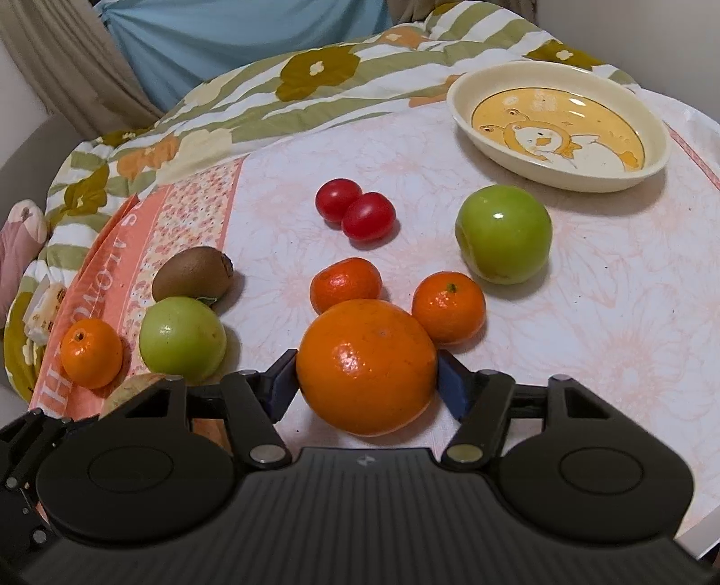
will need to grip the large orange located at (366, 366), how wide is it The large orange located at (366, 366) is approximately 5.9cm in width.
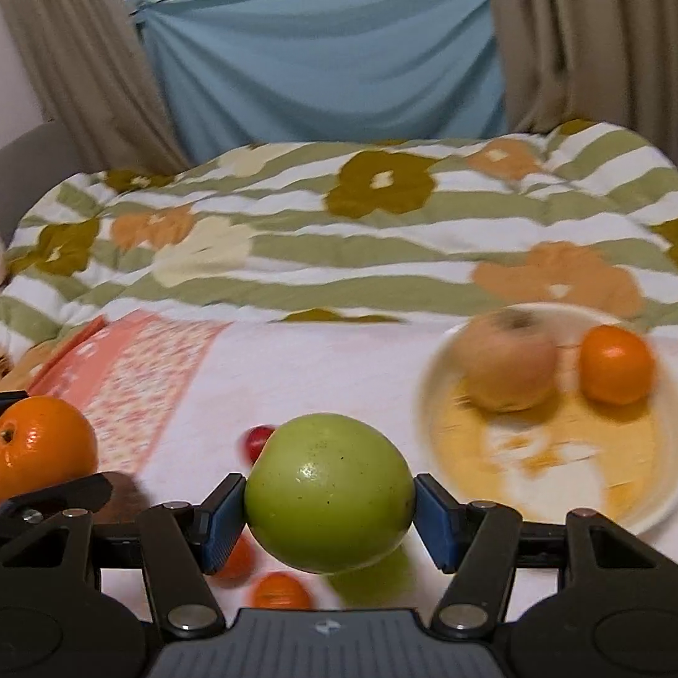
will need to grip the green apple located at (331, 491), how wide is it The green apple located at (331, 491) is approximately 4.8cm in width.
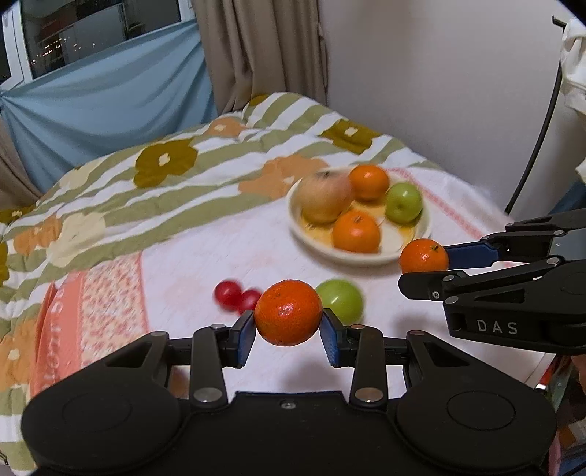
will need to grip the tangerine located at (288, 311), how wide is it The tangerine located at (288, 311) is approximately 3.5cm in width.
